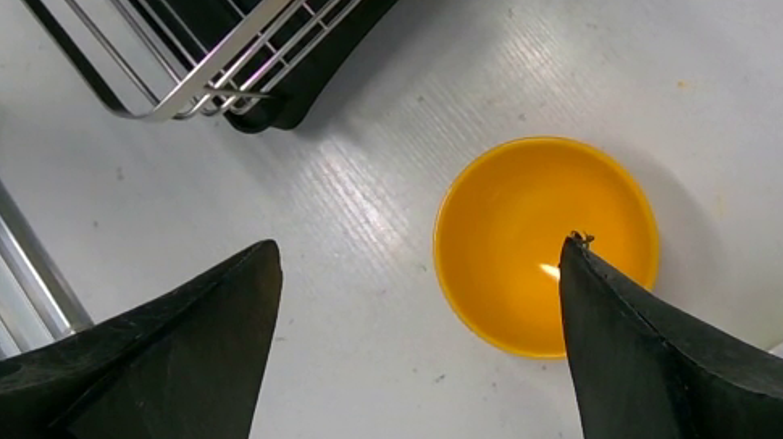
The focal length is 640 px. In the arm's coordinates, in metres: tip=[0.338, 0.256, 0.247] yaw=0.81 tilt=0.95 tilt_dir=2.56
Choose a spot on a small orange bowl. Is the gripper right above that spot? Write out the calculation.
Small orange bowl: pixel (540, 189)
Where the gripper would land: (524, 233)
Offset right in the picture ≈ 0.010 m
Offset up in the picture ≈ 0.025 m
Picture right, in the arm's axes = (cos(yaw), sin(yaw)) = (cos(0.81), sin(0.81)) = (0.689, 0.724)
Picture up, in the arm's axes = (-sin(yaw), cos(yaw)) = (-0.724, 0.689)
Move = offset right × picture right + offset up × picture up = 0.010 × (0.689, 0.724) + 0.025 × (-0.724, 0.689) = (-0.011, 0.024) m
New position = tip + move = (0.338, 0.256) + (-0.011, 0.024) = (0.327, 0.280) m
Length of the move = √((-0.011)² + 0.024²) = 0.026 m
Lined up (within 0.02 m)? 0.026 ≥ 0.02, so no
